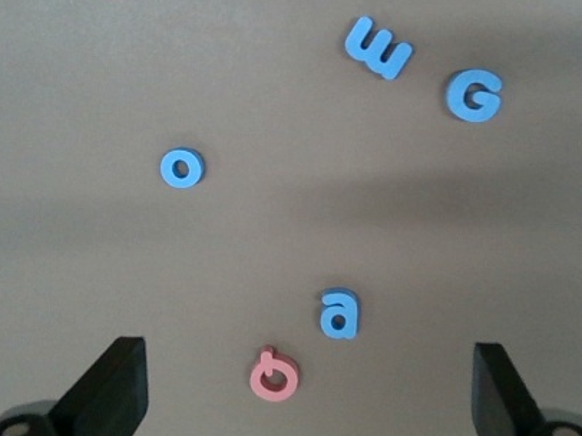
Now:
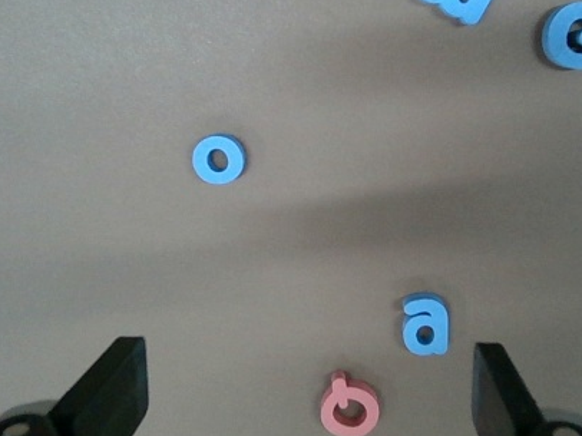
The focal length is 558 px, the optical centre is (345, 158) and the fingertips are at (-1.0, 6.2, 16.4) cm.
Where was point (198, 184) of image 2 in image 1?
[164, 186]
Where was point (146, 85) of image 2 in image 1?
[128, 104]
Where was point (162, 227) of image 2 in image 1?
[132, 218]
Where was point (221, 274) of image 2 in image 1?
[177, 260]
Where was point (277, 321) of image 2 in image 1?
[219, 301]
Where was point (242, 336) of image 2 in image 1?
[190, 311]
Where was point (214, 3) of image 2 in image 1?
[187, 44]
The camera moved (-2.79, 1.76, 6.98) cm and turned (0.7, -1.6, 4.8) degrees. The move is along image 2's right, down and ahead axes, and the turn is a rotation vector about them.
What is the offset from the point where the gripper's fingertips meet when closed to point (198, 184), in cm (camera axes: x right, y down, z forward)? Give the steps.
In image 1: (164, 186)
Lens distortion: small
Without the rotation = (164, 186) rotated by (-0.7, 1.6, -4.8) degrees = (184, 207)
Shift in y = 207 - 184 = 23 px
Pixels from centre = 207 - 158 = 49 px
Depth = (focal length * move down - pixels from centre * move ahead) / shift = (558 * 1.76 - 49 * 6.98) / 23 = (982.08 - 342.02) / 23 = 640.06 / 23 = 27.8 cm
Right of the camera = (x - centre x) * depth / focal length = (198 - 345) * 27.8 / 558 = -7.3 cm
Down from the camera = (y - centre y) * depth / focal length = (184 - 158) * 27.8 / 558 = 1.3 cm
From the fingertips = (right, down, depth) - fingertips = (-7.3, 1.3, 27.8) - (-1.0, 6.2, 16.4) = (-6.3, -4.9, 11.4) cm
Between the fingers? no
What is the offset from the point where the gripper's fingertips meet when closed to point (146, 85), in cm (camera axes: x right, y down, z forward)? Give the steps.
In image 1: (128, 104)
Lens distortion: small
Without the rotation = (128, 104) rotated by (-0.7, 1.6, -4.8) degrees = (143, 129)
Shift in y = 129 - 85 = 44 px
Pixels from centre = 129 - 158 = -29 px
Depth = (focal length * move down - pixels from centre * move ahead) / shift = (558 * 1.76 - (-29) * 6.98) / 44 = (982.08 - (-202.42)) / 44 = 1184.5 / 44 = 26.9 cm
Right of the camera = (x - centre x) * depth / focal length = (146 - 345) * 26.9 / 558 = -9.6 cm
Down from the camera = (y - centre y) * depth / focal length = (85 - 158) * 26.9 / 558 = -3.5 cm
From the fingertips = (right, down, depth) - fingertips = (-9.6, -3.5, 26.9) - (-1.0, 6.2, 16.4) = (-8.6, -9.7, 10.5) cm
Between the fingers? no
